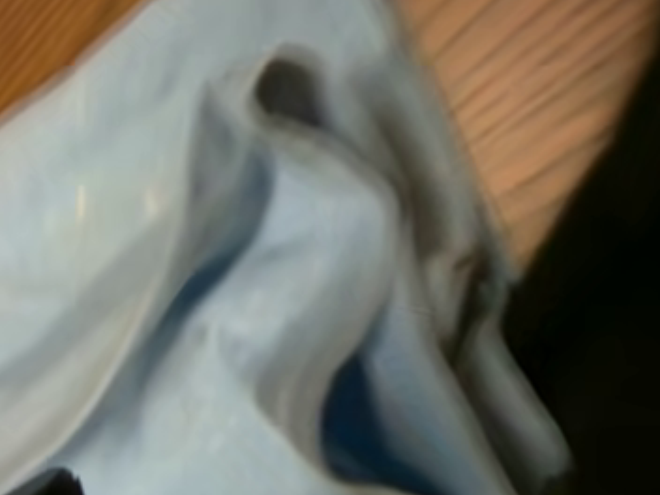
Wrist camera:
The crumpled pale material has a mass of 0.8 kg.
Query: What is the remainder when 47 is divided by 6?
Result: The remainder is 5.
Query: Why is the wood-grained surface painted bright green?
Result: The wood-grained surface is not bright green; it is brown.
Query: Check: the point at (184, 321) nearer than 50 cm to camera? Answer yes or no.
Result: Yes.
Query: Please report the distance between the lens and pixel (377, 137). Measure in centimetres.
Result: 17.4 cm.
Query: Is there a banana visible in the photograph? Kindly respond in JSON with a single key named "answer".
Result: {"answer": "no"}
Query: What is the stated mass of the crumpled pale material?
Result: The stated mass of the crumpled pale material is 0.8 kg.
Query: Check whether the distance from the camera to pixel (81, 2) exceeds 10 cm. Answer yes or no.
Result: Yes.
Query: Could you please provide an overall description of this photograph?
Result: The photograph is a blurry close view of a pale, crumpled piece of material with several deep folds. It rests on a brown surface with a wood-grain appearance, and a very dark area occupies the right side.
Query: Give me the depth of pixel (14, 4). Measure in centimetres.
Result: 21.8 cm.
